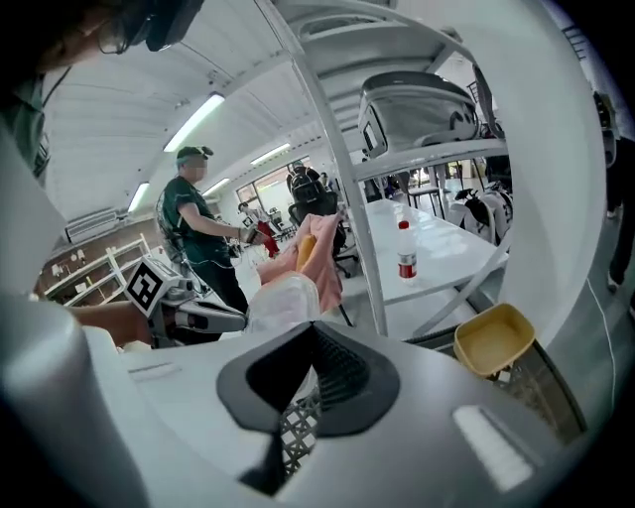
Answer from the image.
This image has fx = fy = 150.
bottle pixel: (408, 250)
